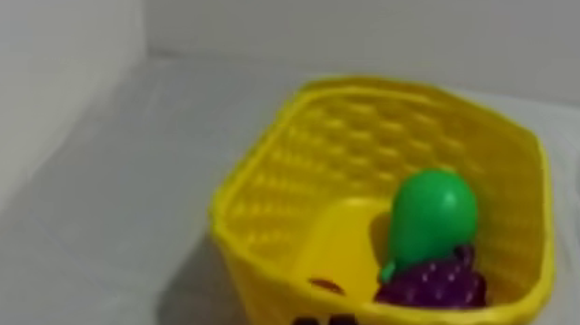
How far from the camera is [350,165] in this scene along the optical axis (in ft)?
1.391

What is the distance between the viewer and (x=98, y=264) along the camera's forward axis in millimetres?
396

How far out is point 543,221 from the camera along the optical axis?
0.269 m

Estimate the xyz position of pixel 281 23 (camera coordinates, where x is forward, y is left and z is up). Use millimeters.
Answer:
(664, 11, 178)

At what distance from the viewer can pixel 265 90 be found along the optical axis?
24.73 inches

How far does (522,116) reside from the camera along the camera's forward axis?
59.0 cm

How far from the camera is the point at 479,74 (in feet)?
2.076

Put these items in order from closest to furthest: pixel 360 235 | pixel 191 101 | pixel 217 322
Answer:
pixel 217 322 < pixel 360 235 < pixel 191 101

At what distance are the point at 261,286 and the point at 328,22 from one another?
1.560 feet

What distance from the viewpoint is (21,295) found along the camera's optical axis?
0.364 meters

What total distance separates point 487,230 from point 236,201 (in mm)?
189

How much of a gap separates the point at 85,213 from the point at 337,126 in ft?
0.767

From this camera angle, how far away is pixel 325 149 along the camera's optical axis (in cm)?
40.5

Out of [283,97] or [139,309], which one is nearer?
[139,309]

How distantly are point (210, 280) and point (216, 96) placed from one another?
0.291 metres

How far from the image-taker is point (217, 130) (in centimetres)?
55.5

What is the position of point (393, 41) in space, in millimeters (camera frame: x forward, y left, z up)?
(642, -128, 152)

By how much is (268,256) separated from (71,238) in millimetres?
190

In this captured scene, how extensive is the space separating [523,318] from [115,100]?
0.530 metres

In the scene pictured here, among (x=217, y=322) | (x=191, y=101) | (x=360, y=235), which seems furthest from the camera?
(x=191, y=101)

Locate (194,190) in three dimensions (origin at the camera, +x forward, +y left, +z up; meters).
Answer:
(0.472, 0.086, -0.025)

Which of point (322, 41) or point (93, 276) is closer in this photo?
point (93, 276)

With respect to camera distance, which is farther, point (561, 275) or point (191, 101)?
point (191, 101)
